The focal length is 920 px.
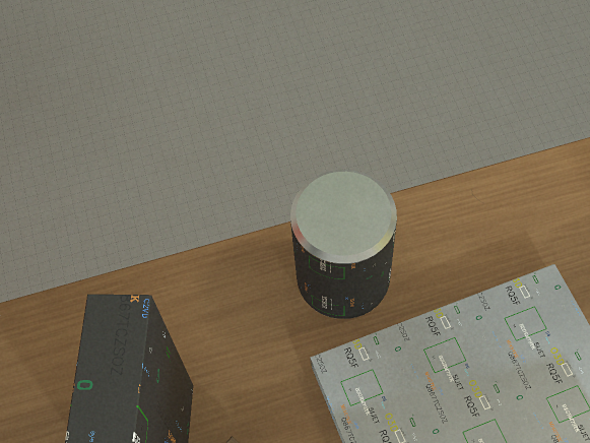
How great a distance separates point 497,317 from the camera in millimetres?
694

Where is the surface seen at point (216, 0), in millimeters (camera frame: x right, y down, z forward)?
(-163, -461, 1934)

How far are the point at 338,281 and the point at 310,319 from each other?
0.078m

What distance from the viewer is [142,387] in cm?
52.5

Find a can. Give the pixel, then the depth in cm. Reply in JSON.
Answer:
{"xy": [343, 242], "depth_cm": 62.7}

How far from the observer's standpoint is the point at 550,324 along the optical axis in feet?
2.262

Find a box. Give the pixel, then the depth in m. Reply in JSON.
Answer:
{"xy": [130, 405], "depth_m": 0.514}

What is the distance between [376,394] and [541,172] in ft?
0.805

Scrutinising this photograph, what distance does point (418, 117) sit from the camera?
177.7 centimetres

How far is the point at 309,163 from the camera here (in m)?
1.741

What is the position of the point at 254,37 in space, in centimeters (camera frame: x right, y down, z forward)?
(-8.3, -37.6, 188.5)

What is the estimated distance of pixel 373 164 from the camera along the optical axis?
1.733 metres

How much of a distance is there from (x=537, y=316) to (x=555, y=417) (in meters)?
0.077

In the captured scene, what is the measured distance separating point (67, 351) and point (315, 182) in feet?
0.782

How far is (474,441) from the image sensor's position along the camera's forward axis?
2.138 feet

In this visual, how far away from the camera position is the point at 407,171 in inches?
67.83

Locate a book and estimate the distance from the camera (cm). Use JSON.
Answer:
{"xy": [473, 399], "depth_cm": 66.6}
